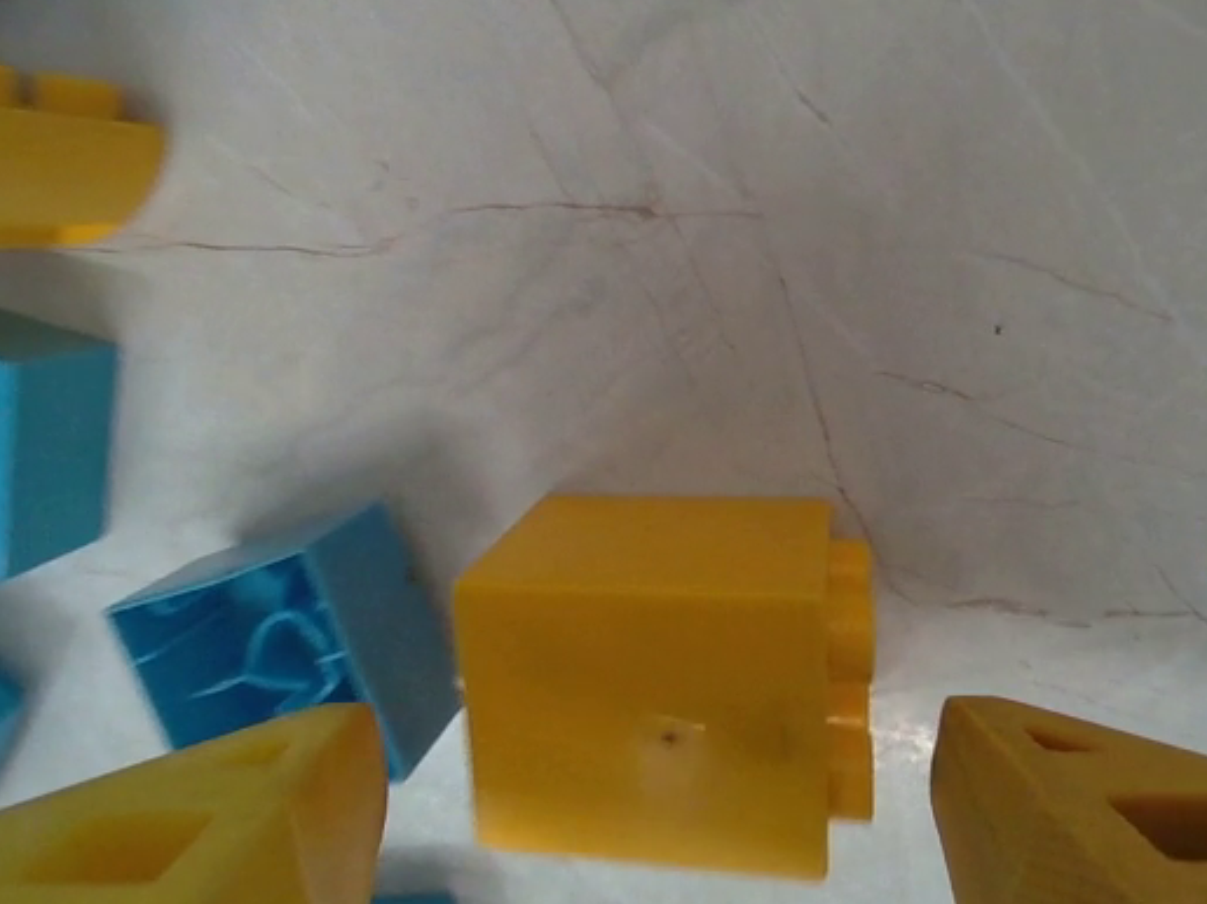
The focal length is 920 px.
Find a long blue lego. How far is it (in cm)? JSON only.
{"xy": [8, 392], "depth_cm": 11.8}
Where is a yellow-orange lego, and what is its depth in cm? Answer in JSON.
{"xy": [669, 654], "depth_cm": 9.2}
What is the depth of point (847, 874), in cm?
12.7
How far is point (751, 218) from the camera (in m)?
0.112
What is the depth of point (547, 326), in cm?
12.0
